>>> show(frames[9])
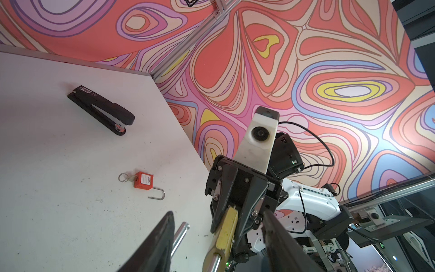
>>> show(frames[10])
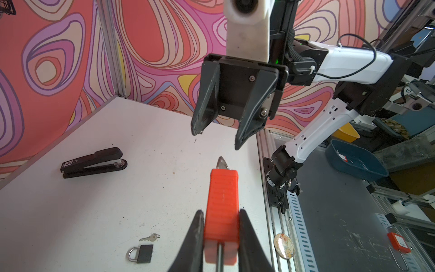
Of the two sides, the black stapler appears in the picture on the left.
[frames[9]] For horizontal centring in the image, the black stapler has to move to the right.
